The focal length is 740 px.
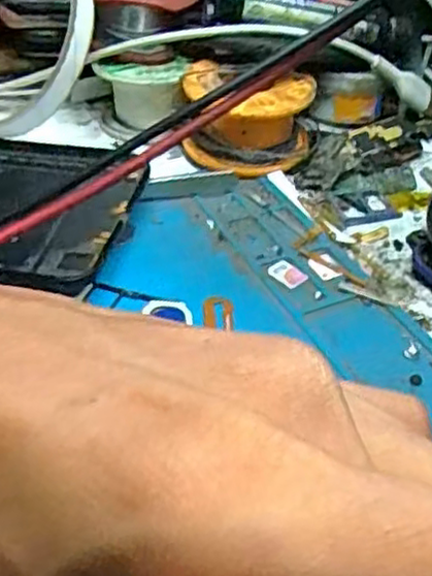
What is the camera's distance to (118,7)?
12.36 inches

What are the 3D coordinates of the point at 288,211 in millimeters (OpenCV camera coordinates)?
(28, -30, 283)

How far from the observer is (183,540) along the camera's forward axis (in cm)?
8.1

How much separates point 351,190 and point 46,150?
120 millimetres

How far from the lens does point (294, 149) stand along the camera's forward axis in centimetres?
30.9

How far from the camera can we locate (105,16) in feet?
1.03

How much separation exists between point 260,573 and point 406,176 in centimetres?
24.9

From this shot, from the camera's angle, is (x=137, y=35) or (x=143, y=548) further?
(x=137, y=35)

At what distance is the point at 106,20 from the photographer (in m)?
0.32

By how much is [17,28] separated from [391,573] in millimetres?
328

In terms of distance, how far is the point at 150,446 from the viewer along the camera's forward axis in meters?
0.09

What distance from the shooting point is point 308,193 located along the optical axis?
29.3 centimetres

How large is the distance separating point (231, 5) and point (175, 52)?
3.0cm

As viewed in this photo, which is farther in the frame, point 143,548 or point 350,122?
point 350,122

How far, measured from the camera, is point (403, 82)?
0.33 metres

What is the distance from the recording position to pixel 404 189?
296 mm

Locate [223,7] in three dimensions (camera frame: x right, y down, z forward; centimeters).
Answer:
(0.3, -11.7, 30.7)

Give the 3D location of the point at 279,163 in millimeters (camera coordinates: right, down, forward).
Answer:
(26, -51, 304)

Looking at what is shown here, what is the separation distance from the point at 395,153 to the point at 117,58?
127mm
